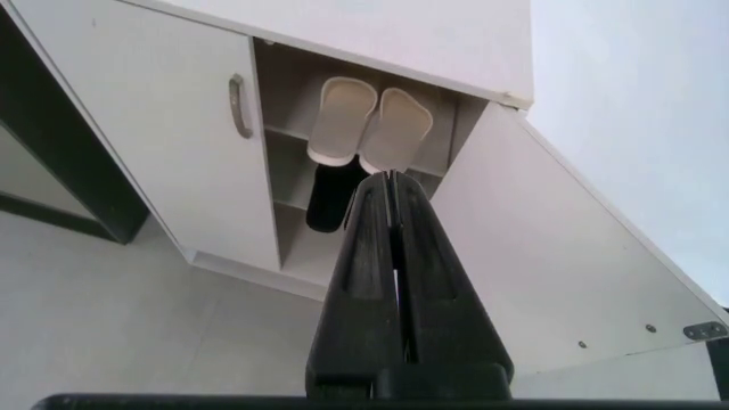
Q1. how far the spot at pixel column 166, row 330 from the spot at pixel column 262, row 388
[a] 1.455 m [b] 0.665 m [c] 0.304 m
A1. c

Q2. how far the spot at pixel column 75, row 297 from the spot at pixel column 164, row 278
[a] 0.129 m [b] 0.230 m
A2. b

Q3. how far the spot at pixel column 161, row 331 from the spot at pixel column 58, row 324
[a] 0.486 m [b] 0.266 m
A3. b

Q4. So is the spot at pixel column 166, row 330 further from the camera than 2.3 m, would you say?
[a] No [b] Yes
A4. a

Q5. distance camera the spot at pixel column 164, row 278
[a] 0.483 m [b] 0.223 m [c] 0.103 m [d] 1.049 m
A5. d

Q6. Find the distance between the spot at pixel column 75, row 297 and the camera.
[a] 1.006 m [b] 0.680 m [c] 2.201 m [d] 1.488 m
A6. a

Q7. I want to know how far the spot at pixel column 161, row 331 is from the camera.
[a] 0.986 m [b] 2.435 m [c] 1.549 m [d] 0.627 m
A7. a

